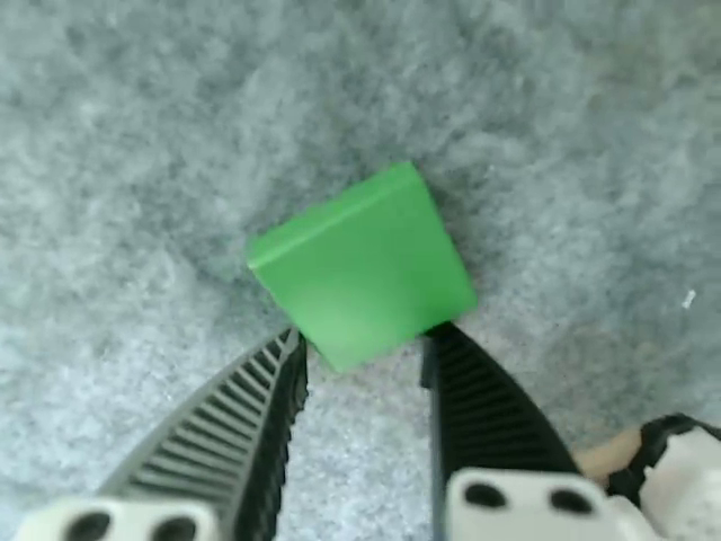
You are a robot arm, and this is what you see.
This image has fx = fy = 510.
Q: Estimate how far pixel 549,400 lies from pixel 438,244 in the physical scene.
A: roughly 0.068m
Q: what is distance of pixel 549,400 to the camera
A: roughly 0.140m
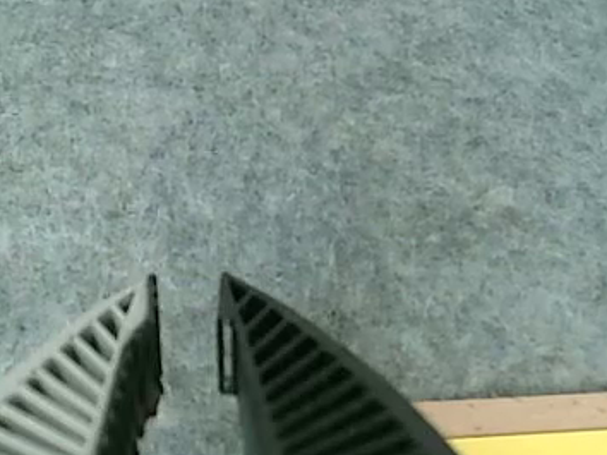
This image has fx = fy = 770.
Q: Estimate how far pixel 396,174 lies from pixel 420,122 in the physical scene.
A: roughly 0.022m
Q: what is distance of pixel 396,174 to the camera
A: roughly 0.251m
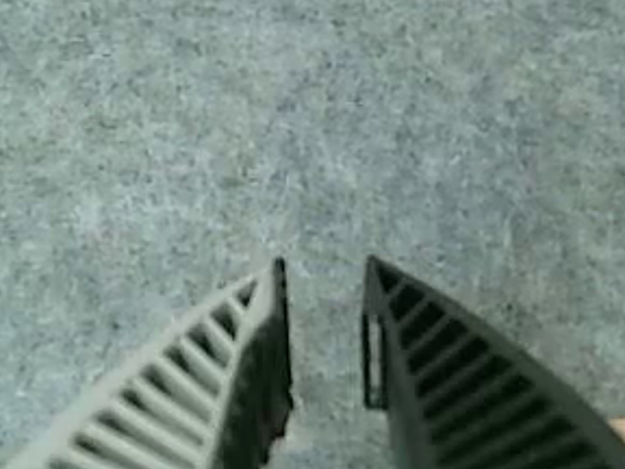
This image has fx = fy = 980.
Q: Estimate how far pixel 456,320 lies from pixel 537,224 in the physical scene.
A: roughly 0.120m
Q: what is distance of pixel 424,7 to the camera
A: roughly 0.251m
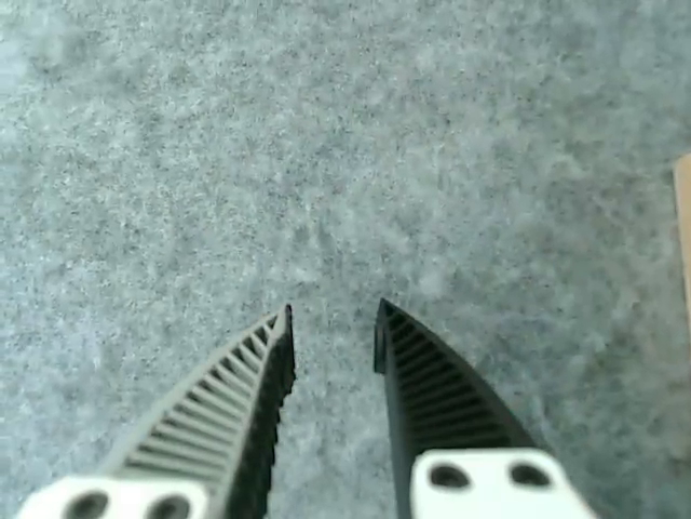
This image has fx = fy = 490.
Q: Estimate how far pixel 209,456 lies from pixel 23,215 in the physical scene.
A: roughly 0.157m
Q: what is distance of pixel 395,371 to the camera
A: roughly 0.106m
